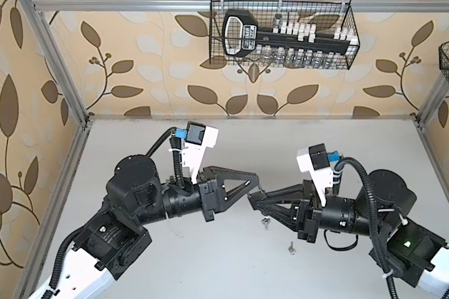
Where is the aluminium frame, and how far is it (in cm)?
(77, 143), 123.1 cm
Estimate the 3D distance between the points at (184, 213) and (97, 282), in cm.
15.5
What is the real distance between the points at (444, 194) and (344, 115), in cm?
40.3
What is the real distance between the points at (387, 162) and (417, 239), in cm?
63.0
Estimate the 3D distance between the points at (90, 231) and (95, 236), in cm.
1.1
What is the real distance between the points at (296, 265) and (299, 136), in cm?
46.4
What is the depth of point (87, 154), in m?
1.15
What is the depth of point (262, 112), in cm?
125.5
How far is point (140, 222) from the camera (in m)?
0.51
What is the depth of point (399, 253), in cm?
51.7
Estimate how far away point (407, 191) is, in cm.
50.4
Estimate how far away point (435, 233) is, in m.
0.53
